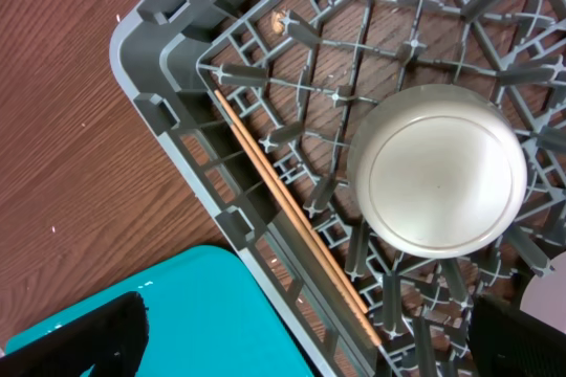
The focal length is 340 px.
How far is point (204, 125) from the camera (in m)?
0.271
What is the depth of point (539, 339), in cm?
6.8
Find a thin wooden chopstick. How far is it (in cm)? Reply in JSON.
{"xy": [279, 189], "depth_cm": 30.5}
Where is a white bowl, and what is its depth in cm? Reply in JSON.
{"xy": [437, 168], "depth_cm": 19.8}
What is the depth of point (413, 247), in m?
0.217
